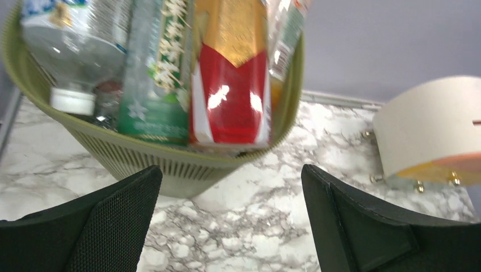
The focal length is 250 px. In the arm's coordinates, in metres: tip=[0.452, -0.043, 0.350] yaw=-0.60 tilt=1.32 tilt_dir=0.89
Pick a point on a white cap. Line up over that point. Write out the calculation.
White cap: at (71, 101)
Going straight down, the gripper lands at: (181, 225)
Error right in the image ≈ -0.119 m
Error up in the image ≈ 0.068 m
Image right, in the arm's axes = (cos(yaw), sin(yaw)) = (cos(-0.60), sin(-0.60)) = (0.825, -0.565)
Image up, in the arm's axes = (-sin(yaw), cos(yaw)) = (0.565, 0.825)
Move = error right × image right + error up × image up = -0.119 × (0.825, -0.565) + 0.068 × (0.565, 0.825) = (-0.060, 0.123) m
Target = tip + move = (0.452, -0.043) + (-0.060, 0.123) = (0.392, 0.080) m
Distance to move = √((-0.060)² + 0.123²) = 0.137 m
Already lined up (within 0.02 m)? 0.137 ≥ 0.02, so no
